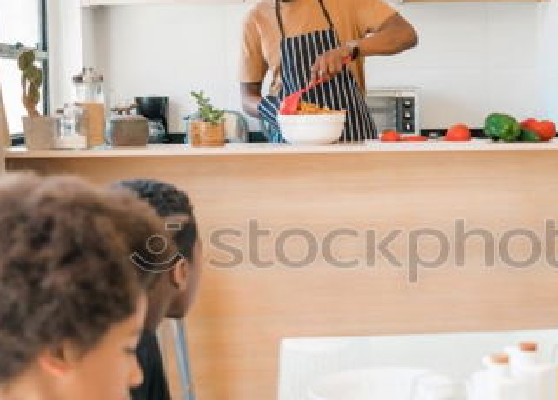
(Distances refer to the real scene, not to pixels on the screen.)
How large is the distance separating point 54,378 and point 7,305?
4.3 inches

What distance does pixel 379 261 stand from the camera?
3.58 m

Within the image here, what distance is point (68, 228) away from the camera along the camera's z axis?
1.21m

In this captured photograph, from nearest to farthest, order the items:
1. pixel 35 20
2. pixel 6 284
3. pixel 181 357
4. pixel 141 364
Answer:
pixel 6 284, pixel 141 364, pixel 181 357, pixel 35 20

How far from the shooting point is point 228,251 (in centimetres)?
356

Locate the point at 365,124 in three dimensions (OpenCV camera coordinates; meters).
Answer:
(0.32, -0.28, 4.22)

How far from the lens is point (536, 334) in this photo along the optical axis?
2.21m

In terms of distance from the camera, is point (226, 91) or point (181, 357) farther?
point (226, 91)

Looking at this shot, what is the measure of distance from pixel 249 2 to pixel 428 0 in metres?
0.84

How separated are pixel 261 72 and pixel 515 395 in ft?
10.1

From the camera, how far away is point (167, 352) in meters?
3.61

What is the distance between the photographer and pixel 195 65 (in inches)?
226

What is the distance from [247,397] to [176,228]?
167 centimetres

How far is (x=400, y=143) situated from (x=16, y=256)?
247 cm

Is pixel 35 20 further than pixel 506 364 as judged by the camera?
Yes

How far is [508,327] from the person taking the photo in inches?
142

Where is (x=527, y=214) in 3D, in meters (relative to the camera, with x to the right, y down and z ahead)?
(0.79, 0.05, 3.57)

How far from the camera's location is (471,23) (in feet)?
18.7

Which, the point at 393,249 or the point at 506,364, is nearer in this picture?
the point at 506,364

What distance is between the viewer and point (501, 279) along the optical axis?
359 cm

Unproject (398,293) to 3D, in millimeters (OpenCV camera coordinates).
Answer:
(382, 297, 3597)

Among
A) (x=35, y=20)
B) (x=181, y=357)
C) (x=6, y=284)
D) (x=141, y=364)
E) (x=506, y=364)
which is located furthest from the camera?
(x=35, y=20)

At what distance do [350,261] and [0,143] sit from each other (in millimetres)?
1099
